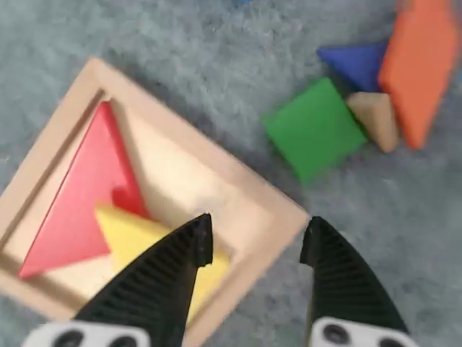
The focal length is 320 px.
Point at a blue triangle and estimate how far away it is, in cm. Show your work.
Location: (354, 61)
Edges: (352, 46), (358, 90)
Apparent span = √((358 - 352)² + (90 - 46)²) = 44 px
Physical span ≈ 2.0 cm
Depth = focal length × physical span / apparent span = 320 × 2.0 / 44 = 14.5 cm
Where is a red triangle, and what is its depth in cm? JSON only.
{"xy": [76, 210], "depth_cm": 15.3}
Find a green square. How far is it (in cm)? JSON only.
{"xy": [314, 129], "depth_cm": 14.8}
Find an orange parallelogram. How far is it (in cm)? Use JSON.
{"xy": [422, 66], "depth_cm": 13.6}
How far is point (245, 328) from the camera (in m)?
0.186
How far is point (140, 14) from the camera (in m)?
0.141
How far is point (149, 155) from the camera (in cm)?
15.4
